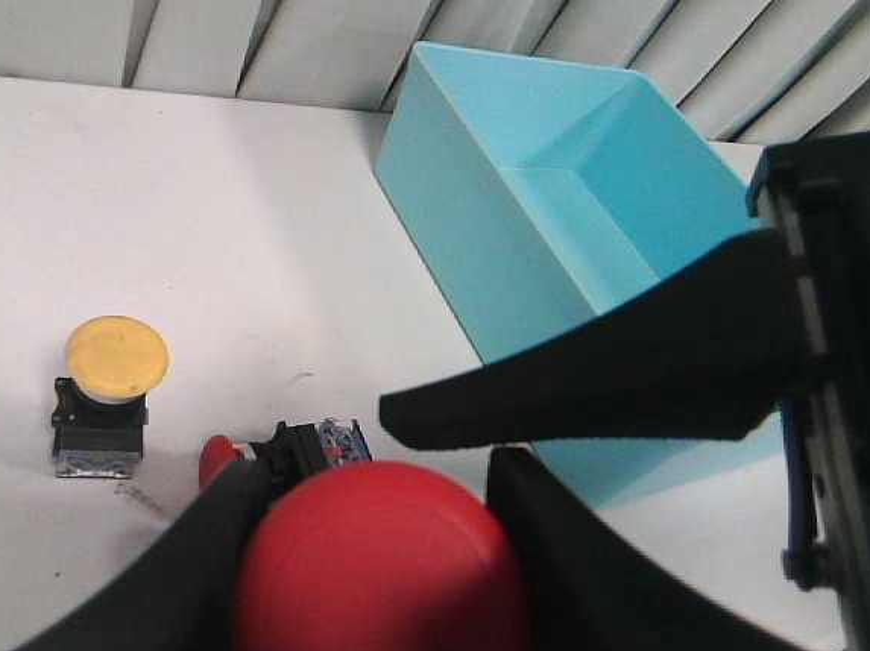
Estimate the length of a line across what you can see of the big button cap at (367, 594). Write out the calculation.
Physical size ~ 3.7 cm
Edges: (236, 594), (523, 594)
Size in the image = 523 - 236 = 287 px
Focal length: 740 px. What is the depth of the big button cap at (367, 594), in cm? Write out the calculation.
Depth = focal length * physical size / size in the image = 740 * 3.7 / 287 = 9.5 cm
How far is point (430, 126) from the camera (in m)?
0.468
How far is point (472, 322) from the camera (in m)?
0.462
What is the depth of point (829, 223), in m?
0.119
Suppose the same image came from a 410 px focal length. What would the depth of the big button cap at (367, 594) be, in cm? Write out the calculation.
Depth = focal length * physical size / size in the image = 410 * 3.7 / 287 = 5.3 cm
